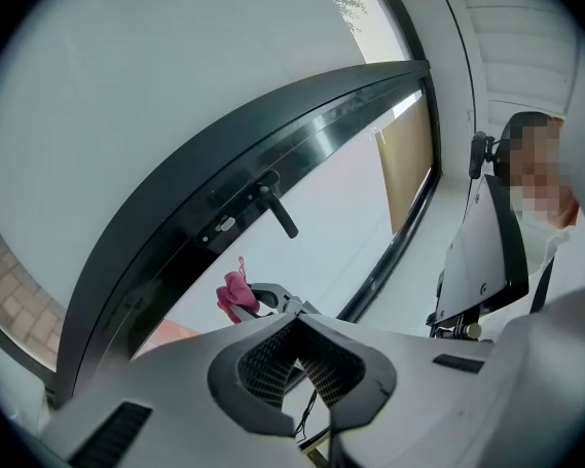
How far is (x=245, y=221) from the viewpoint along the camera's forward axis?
25.6 centimetres

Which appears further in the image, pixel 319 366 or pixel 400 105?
pixel 400 105

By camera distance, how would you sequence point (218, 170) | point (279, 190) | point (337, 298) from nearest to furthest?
point (218, 170) < point (279, 190) < point (337, 298)

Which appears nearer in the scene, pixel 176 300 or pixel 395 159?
pixel 176 300

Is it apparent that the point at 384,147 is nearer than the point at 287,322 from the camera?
No

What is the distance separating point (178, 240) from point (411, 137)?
78.3 centimetres

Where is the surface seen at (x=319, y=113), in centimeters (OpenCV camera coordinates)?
(4.3, -20.6, 22.3)

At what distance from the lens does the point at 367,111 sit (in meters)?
0.289

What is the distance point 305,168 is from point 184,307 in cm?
35.5

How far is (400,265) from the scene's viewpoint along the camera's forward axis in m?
0.631

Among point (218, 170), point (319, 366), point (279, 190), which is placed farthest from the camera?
point (279, 190)

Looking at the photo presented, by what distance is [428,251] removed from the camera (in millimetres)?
598

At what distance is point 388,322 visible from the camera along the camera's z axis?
0.556 m

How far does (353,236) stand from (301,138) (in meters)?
0.333

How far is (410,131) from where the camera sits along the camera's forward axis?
0.439 m

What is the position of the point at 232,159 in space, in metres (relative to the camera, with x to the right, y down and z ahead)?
(-0.078, -0.096, 0.185)

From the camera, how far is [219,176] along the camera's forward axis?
0.184 m

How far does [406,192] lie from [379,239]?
0.805ft

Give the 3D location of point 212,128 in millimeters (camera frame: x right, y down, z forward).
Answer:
(-97, -125, 153)

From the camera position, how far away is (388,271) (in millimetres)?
607

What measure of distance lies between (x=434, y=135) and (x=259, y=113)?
99.6cm

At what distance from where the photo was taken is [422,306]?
52.0 cm

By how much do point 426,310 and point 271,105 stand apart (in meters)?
0.863
